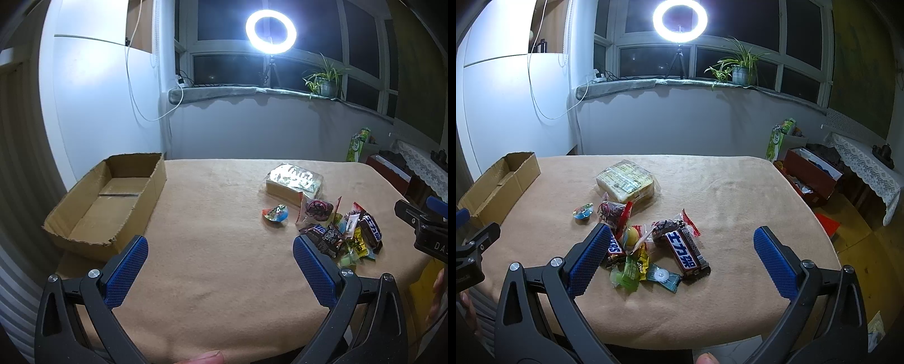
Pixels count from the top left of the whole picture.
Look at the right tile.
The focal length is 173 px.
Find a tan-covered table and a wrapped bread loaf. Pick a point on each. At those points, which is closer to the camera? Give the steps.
Tan-covered table: at (736, 196), depth ~ 33.8 cm
Wrapped bread loaf: at (626, 182), depth ~ 30.7 cm
Compare the depths: 30.7 < 33.8
Closer to the camera: wrapped bread loaf
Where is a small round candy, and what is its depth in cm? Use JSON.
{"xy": [583, 213], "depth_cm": 25.1}
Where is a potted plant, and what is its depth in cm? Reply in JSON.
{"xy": [739, 70], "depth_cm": 71.3}
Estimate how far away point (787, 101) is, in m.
0.76
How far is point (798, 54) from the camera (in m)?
1.13
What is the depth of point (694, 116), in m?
0.81
